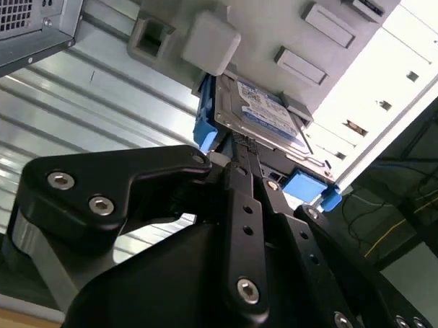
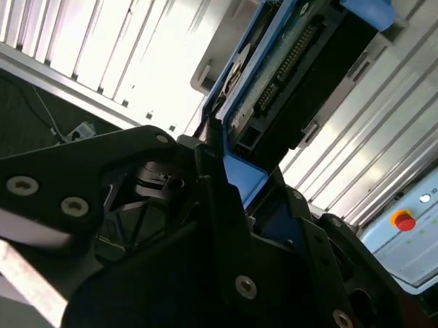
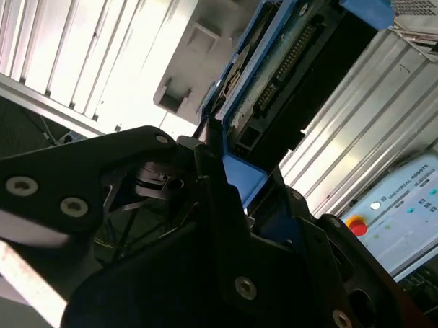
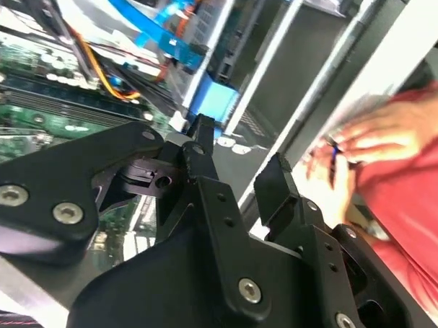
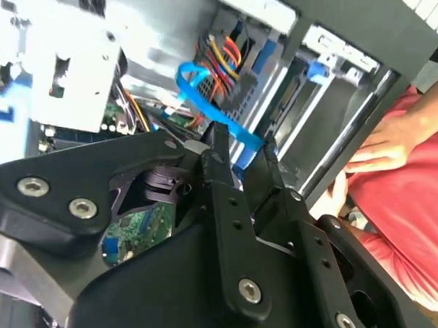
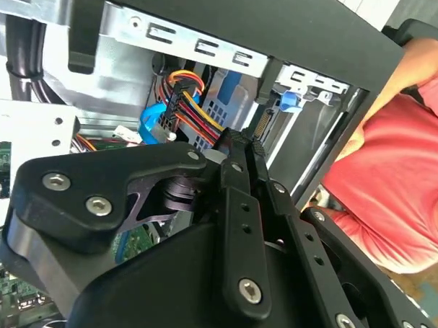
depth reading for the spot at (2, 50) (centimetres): 17.1
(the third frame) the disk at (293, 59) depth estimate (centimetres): 11.0
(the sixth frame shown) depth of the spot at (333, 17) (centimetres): 15.0
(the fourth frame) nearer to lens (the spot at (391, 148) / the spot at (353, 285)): spot at (353, 285)
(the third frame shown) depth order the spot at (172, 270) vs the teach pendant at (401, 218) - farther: teach pendant at (401, 218)
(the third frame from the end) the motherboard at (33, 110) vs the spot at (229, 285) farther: motherboard at (33, 110)
